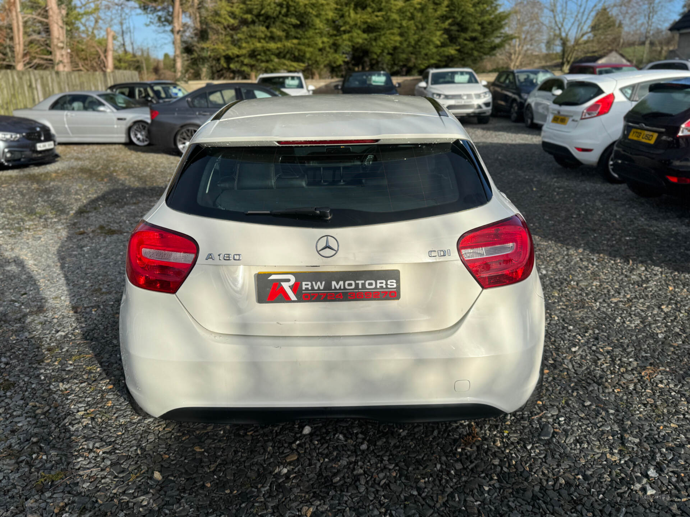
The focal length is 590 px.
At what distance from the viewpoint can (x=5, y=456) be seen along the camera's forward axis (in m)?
2.80

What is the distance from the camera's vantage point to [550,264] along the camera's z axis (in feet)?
18.2

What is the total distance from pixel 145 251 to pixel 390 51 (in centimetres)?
3448

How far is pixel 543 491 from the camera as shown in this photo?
8.30 feet

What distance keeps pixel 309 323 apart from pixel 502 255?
82 centimetres

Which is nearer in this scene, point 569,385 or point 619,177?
point 569,385

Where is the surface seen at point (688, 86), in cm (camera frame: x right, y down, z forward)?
(395, -198, 680)

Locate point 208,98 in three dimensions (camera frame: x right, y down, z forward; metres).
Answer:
(-3.18, -3.72, 13.75)

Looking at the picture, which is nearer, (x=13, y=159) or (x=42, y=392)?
(x=42, y=392)

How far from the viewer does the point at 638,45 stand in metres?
59.1

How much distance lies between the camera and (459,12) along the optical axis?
35469 mm

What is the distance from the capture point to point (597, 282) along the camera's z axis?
5.06 meters

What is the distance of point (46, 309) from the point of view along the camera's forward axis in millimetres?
4648

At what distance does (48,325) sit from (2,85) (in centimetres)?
1965

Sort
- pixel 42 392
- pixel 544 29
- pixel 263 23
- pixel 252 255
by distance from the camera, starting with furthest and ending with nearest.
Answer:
pixel 544 29 → pixel 263 23 → pixel 42 392 → pixel 252 255

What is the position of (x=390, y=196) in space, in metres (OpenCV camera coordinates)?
(0.18, -0.25, 2.38)

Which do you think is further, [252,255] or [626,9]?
[626,9]

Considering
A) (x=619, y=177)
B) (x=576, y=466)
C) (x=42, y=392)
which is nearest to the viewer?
(x=576, y=466)

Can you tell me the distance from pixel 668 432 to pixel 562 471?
2.32ft

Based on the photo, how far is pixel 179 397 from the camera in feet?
7.92

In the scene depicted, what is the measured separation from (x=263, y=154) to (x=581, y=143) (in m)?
8.00

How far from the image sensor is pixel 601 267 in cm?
546

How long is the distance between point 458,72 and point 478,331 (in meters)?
19.5
